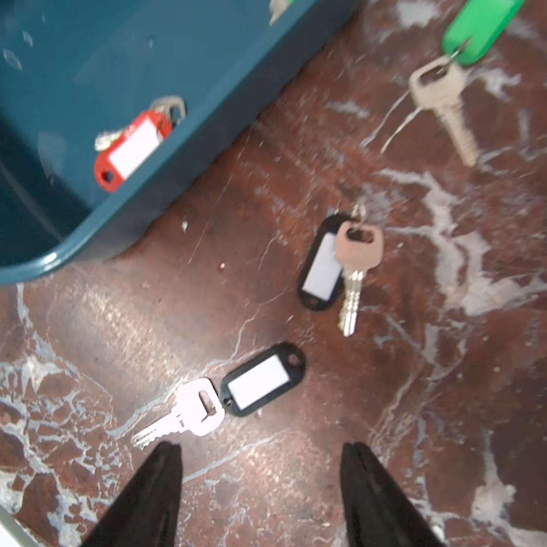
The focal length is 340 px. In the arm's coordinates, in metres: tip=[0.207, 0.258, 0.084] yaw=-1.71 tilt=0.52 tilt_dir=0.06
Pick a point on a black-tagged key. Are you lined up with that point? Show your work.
Black-tagged key: pixel (272, 372)
Where the gripper would land: (278, 376)
Offset right in the picture ≈ -0.003 m
Offset up in the picture ≈ 0.002 m
Picture right, in the arm's axes = (cos(yaw), sin(yaw)) = (cos(-1.71), sin(-1.71)) = (-0.139, -0.990)
Picture up, in the arm's axes = (-sin(yaw), cos(yaw)) = (0.990, -0.139)
Move = offset right × picture right + offset up × picture up = -0.003 × (-0.139, -0.990) + 0.002 × (0.990, -0.139) = (0.002, 0.003) m
Goal = tip + move = (0.207, 0.258) + (0.002, 0.003) = (0.209, 0.261) m
Length of the move = √(0.002² + 0.003²) = 0.004 m
Lined up (within 0.02 m)? 0.004 < 0.02, so yes
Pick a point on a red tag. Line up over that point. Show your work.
Red tag: pixel (122, 158)
Where the gripper would land: (278, 376)
Offset right in the picture ≈ -0.083 m
Offset up in the picture ≈ 0.105 m
Picture right, in the arm's axes = (cos(yaw), sin(yaw)) = (cos(-1.71), sin(-1.71)) = (-0.139, -0.990)
Picture up, in the arm's axes = (-sin(yaw), cos(yaw)) = (0.990, -0.139)
Move = offset right × picture right + offset up × picture up = -0.083 × (-0.139, -0.990) + 0.105 × (0.990, -0.139) = (0.115, 0.068) m
Goal = tip + move = (0.207, 0.258) + (0.115, 0.068) = (0.322, 0.326) m
Length of the move = √(0.115² + 0.068²) = 0.134 m
Lined up to begin with (within 0.02 m)? 0.134 ≥ 0.02, so no
